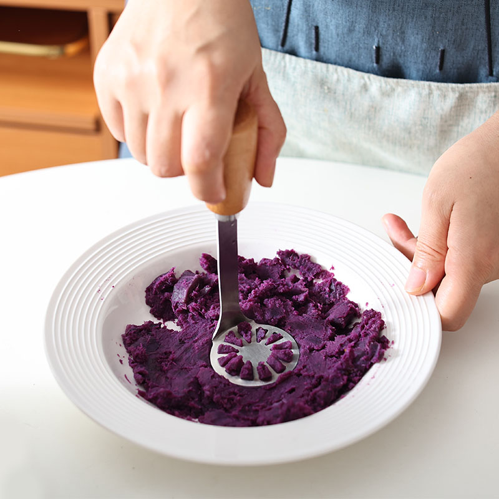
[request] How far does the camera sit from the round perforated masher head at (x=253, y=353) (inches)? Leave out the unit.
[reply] 24.9
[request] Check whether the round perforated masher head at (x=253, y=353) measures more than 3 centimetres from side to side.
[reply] Yes
